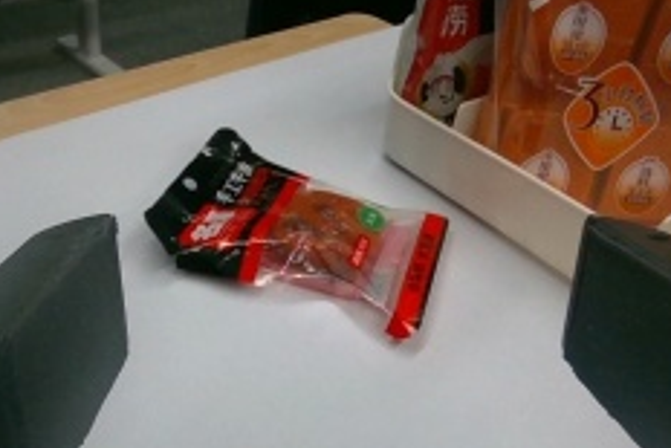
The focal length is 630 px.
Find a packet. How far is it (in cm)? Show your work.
Location: (253, 224)
Edges: (172, 185), (429, 290)
Size in the image = √((429 − 172)² + (290 − 185)²) = 278 px
Physical size ≈ 15.2 cm
Distance = focal length × physical size / size in the image = 630 × 15.2 / 278 = 34.4 cm
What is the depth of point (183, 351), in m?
0.289
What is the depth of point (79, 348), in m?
0.089
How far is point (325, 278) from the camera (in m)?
0.323
